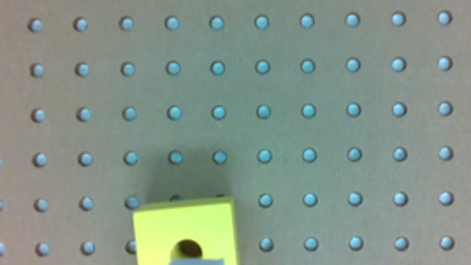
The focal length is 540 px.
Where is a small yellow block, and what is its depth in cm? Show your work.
Location: (178, 229)
Edges: (138, 256), (236, 247)
Apparent span = sqrt((236 - 138)**2 + (256 - 247)**2) = 98 px
Real span ~ 5.0 cm
Depth = focal length * real span / apparent span = 540 * 5.0 / 98 = 27.6 cm
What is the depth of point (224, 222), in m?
0.27
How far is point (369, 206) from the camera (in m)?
0.30
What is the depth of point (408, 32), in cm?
30.1
